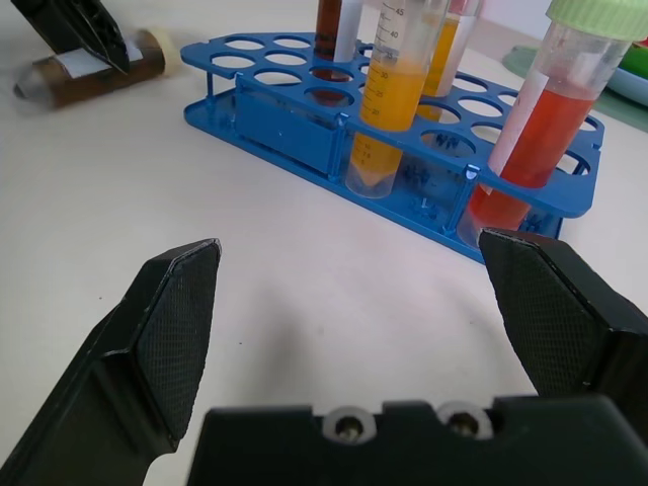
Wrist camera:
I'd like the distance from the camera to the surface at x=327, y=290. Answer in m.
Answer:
0.177 metres
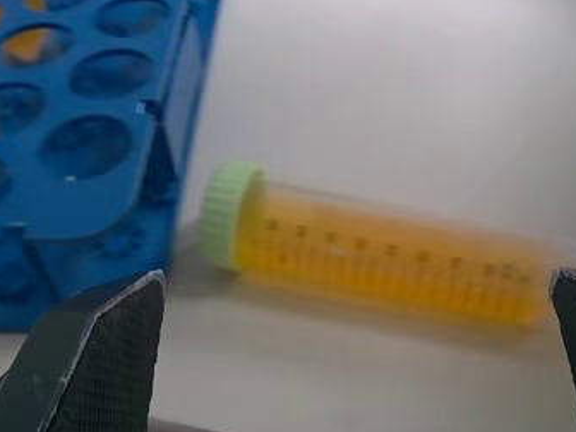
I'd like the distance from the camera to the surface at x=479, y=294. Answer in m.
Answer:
0.194 metres
